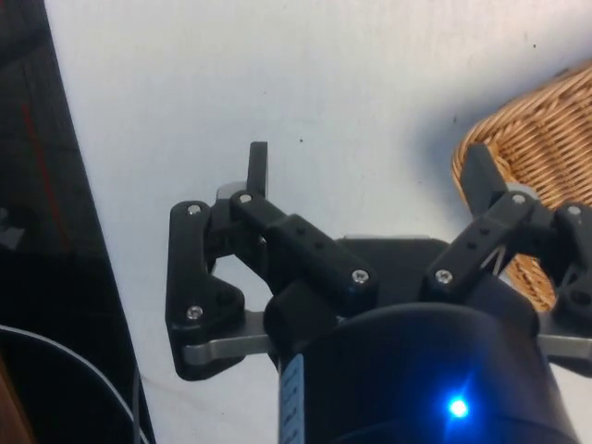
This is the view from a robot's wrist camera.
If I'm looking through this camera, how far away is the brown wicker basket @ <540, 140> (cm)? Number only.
39.5

